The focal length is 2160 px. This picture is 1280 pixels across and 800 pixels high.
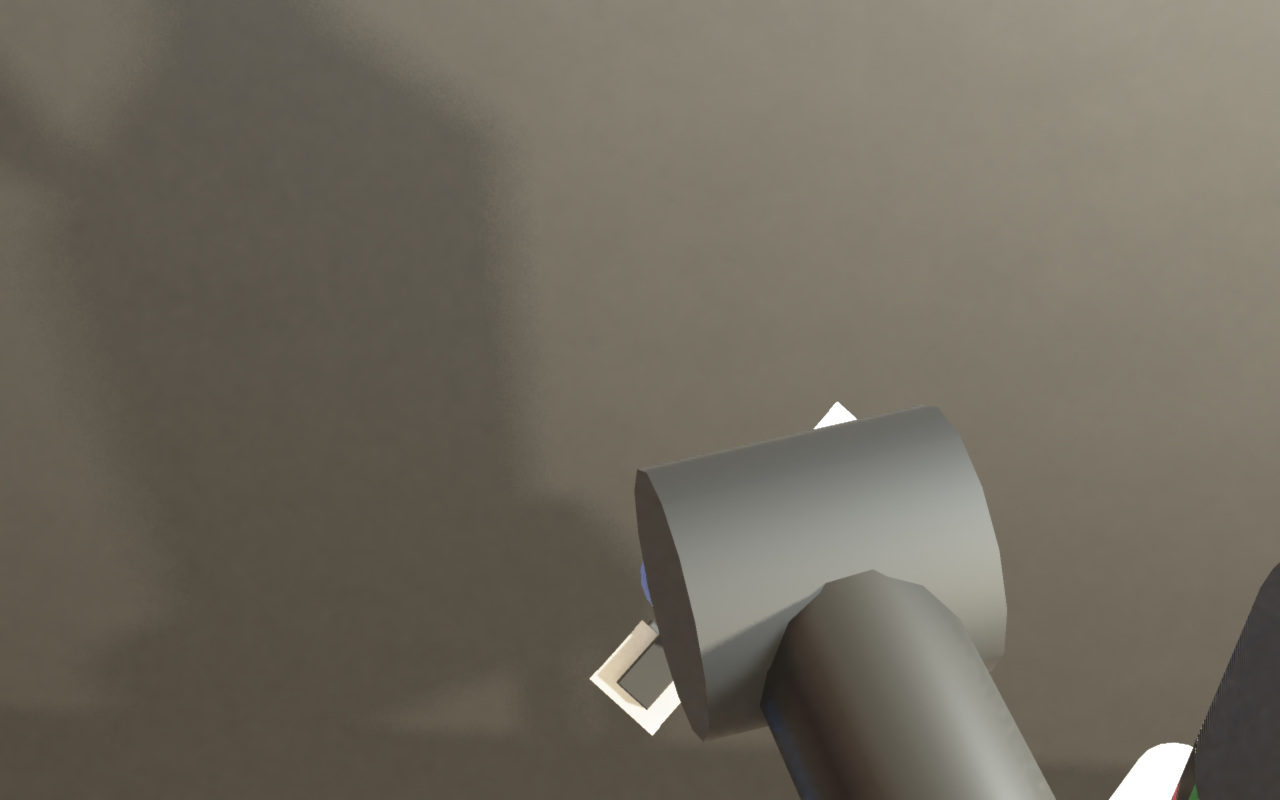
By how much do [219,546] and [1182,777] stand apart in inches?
33.46

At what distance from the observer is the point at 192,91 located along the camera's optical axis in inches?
41.91

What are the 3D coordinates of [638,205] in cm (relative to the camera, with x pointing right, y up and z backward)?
(-0.1, 10.0, -111.1)

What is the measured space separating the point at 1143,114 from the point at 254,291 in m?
0.485

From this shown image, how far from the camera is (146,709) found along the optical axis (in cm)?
159.9

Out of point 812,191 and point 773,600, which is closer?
point 773,600

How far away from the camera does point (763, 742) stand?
157.8 cm

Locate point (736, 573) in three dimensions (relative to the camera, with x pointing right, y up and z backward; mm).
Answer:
(19, -35, -433)

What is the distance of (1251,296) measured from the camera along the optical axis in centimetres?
113.7

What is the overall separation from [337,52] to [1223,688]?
0.573m

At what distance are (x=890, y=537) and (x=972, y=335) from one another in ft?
2.478

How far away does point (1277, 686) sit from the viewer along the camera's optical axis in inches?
23.02

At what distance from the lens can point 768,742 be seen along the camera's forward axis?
1.577 m

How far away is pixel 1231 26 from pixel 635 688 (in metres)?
0.508

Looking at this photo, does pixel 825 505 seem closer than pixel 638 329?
Yes

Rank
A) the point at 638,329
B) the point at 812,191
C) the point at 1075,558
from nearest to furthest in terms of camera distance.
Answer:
1. the point at 812,191
2. the point at 638,329
3. the point at 1075,558

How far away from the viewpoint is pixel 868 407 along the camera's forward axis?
123.8cm

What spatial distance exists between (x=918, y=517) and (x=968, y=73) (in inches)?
24.23

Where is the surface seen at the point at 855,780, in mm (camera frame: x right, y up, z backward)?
(41, -72, -411)

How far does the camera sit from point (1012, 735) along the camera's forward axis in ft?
1.375

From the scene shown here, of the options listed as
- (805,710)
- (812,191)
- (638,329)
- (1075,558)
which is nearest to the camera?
(805,710)

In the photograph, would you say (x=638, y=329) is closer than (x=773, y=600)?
No

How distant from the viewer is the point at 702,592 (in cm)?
43.2
